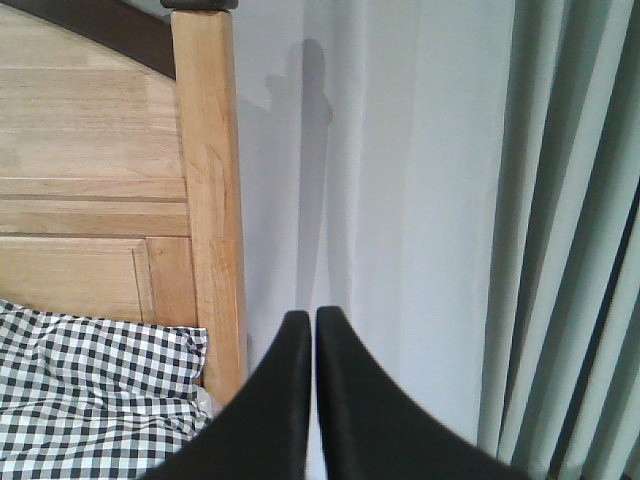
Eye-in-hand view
Which has more distance from the camera: the spot at pixel <588, 75> or the spot at pixel <91, 449>? the spot at pixel <588, 75>
Which has more distance from the camera: the spot at pixel <594, 411> or the spot at pixel <162, 310>? the spot at pixel <594, 411>
Distance from the spot at pixel <353, 25> to the spot at pixel <594, 411>? 88.0cm
How far away does the spot at pixel <353, 25> sit from the point where this was shot? 67.9cm
